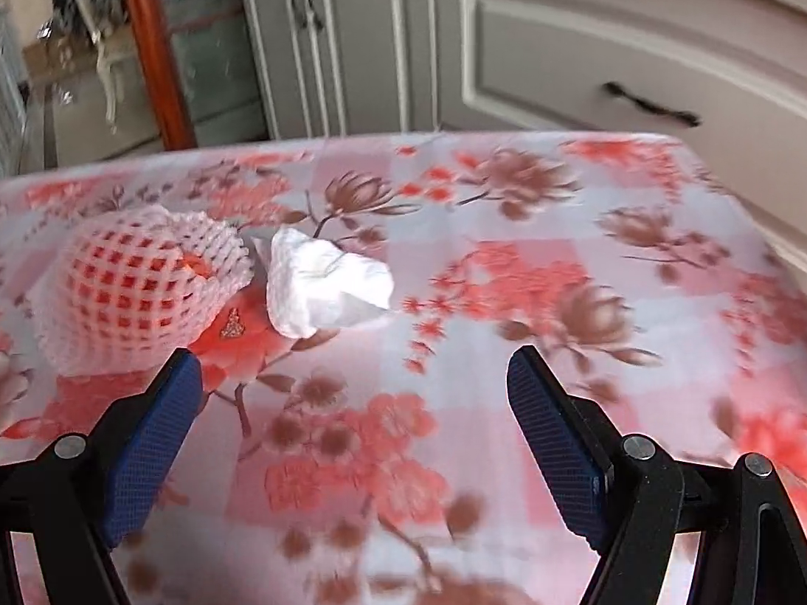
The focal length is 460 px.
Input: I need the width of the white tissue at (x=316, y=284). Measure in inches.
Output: 2.2 inches
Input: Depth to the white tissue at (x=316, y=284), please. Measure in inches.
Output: 7.9 inches
